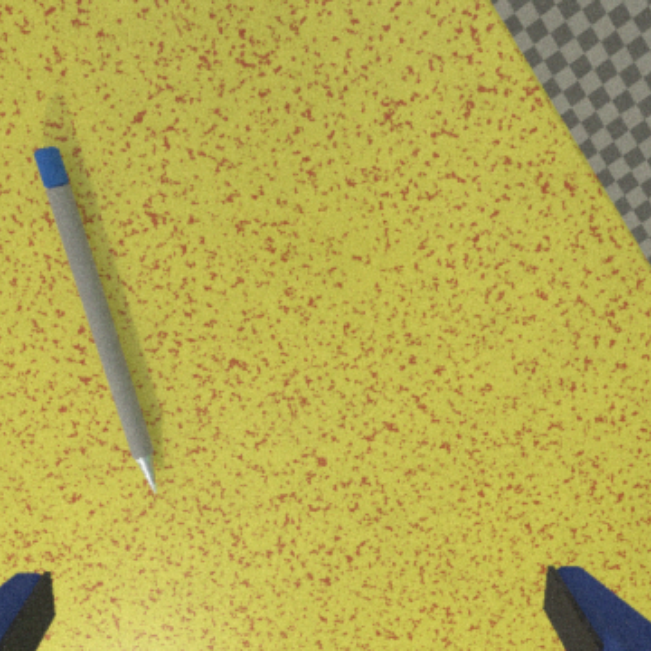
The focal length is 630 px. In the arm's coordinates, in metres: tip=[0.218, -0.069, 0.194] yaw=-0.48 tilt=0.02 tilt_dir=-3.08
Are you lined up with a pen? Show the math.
Pen: pixel (96, 306)
Where the gripper would land: (307, 400)
Error right in the picture ≈ -0.068 m
Error up in the picture ≈ 0.036 m
Picture right, in the arm's axes = (cos(yaw), sin(yaw)) = (cos(-0.48), sin(-0.48)) = (0.887, -0.462)
Picture up, in the arm's axes = (-sin(yaw), cos(yaw)) = (0.462, 0.887)
Move = error right · picture right + error up · picture up = -0.068 · (0.887, -0.462) + 0.036 · (0.462, 0.887) = (-0.044, 0.063) m
New position = tip + move = (0.218, -0.069) + (-0.044, 0.063) = (0.174, -0.006) m
Length of the move = √((-0.044)² + 0.063²) = 0.077 m
Lined up (within 0.02 m)? 0.077 ≥ 0.02, so no
